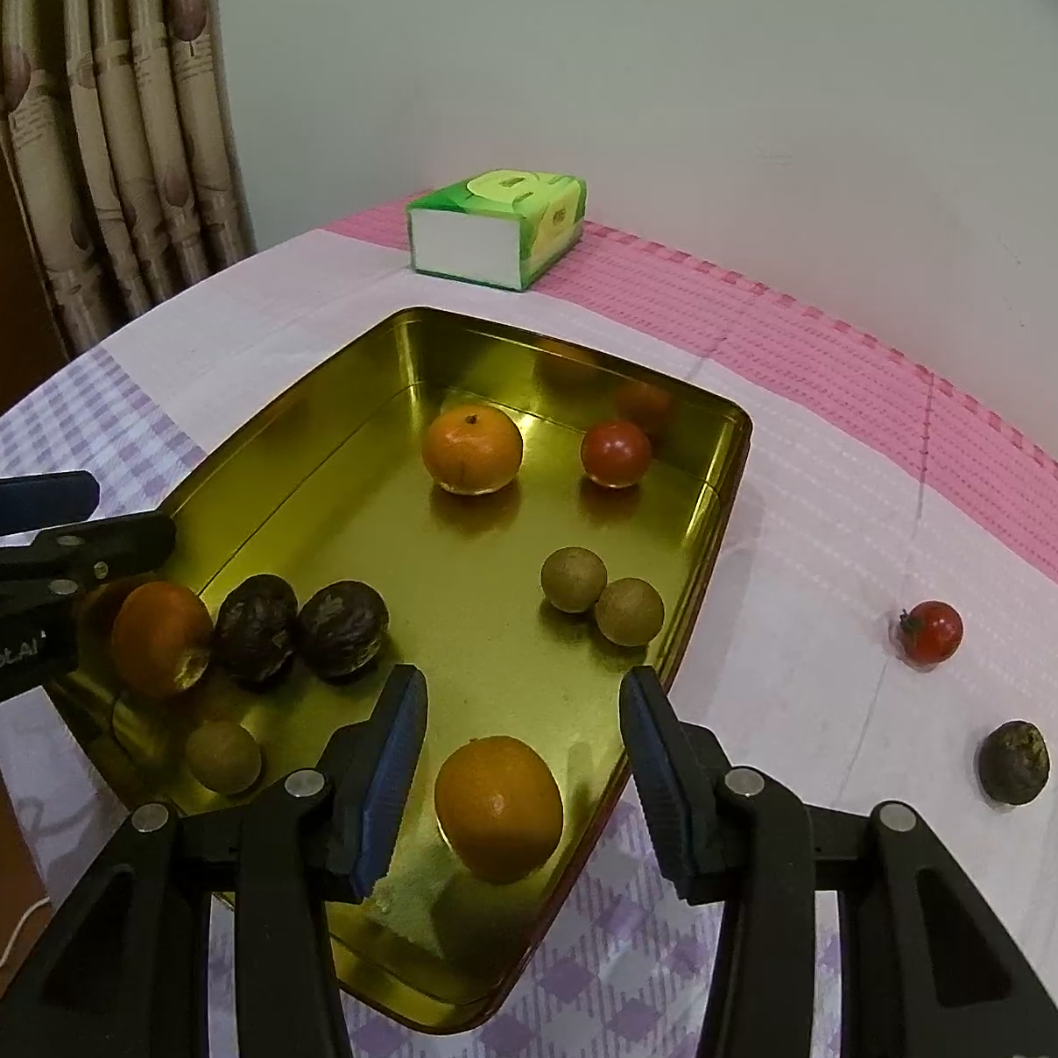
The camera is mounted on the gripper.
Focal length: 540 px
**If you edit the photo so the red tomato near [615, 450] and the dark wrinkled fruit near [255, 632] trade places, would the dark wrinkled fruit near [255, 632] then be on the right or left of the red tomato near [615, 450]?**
Right

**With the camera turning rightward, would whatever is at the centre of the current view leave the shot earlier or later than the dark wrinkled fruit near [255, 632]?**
Later

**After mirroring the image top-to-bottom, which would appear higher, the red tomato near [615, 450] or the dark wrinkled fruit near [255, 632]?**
The dark wrinkled fruit

